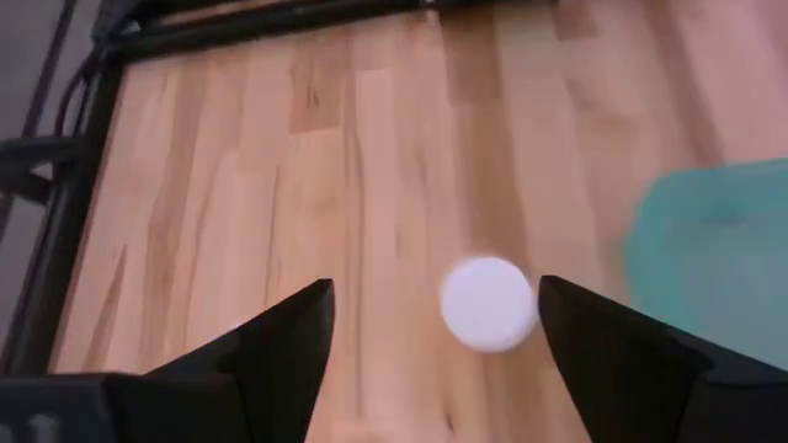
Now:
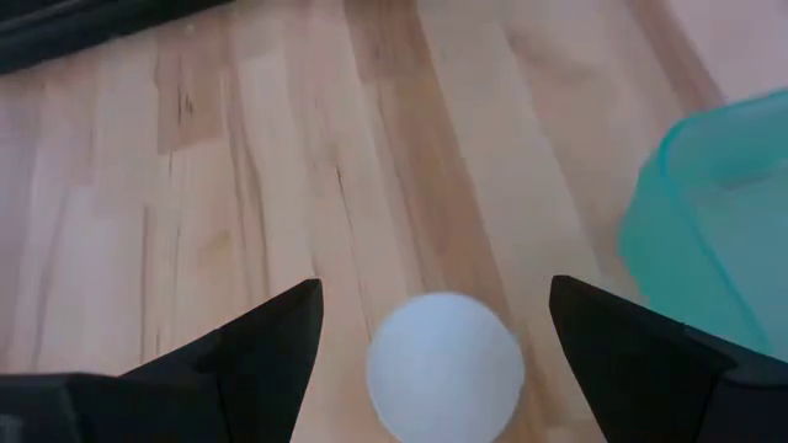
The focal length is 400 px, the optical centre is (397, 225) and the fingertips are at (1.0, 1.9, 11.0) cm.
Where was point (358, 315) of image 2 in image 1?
[427, 272]
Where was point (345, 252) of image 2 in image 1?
[420, 228]
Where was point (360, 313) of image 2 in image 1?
[427, 271]
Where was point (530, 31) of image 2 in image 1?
[584, 82]
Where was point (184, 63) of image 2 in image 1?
[314, 65]
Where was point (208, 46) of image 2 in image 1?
[334, 55]
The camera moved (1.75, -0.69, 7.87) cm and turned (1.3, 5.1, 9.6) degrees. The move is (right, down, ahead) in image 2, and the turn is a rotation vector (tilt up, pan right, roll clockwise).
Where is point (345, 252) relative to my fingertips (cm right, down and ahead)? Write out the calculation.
Match in image 1: (420, 228)
Lens distortion: small
Without the rotation = (420, 228) rotated by (-1.3, -5.1, -9.6) degrees = (385, 236)
Disparity in x = 385 - 345 = 40 px
Pixels from centre = 385 - 397 = -12 px
Depth = (focal length * move right - pixels from centre * move ahead) / disparity = (400 * 1.75 - (-12) * 7.87) / 40 = (700 - (-94.44)) / 40 = 794.44 / 40 = 19.9 cm
Right of the camera = (x - centre x) * depth / focal length = (345 - 397) * 19.9 / 400 = -2.6 cm
Down from the camera = (y - centre y) * depth / focal length = (252 - 225) * 19.9 / 400 = 1.3 cm
From the fingertips = (right, down, depth) - fingertips = (-2.6, 1.3, 19.9) - (1.0, 1.9, 11.0) = (-3.6, -0.6, 8.9) cm
Would the fingertips close on that exact spot? no
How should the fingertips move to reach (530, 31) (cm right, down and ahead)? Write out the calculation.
Match in image 1: (584, 82)
Lens distortion: small
Without the rotation = (584, 82) rotated by (-1.3, -5.1, -9.6) degrees = (517, 72)
Disparity in y = 72 - 31 = 41 px
Pixels from centre = 72 - 225 = -153 px
Depth = (focal length * move down - pixels from centre * move ahead) / disparity = (400 * (-0.69) - (-153) * 7.87) / 41 = (-276 - (-1204.11)) / 41 = 928.11 / 41 = 22.6 cm
Right of the camera = (x - centre x) * depth / focal length = (530 - 397) * 22.6 / 400 = 7.5 cm
Down from the camera = (y - centre y) * depth / focal length = (31 - 225) * 22.6 / 400 = -11.0 cm
From the fingertips = (right, down, depth) - fingertips = (7.5, -11.0, 22.6) - (1.0, 1.9, 11.0) = (6.5, -12.9, 11.6) cm
Would the fingertips close on that exact spot? no
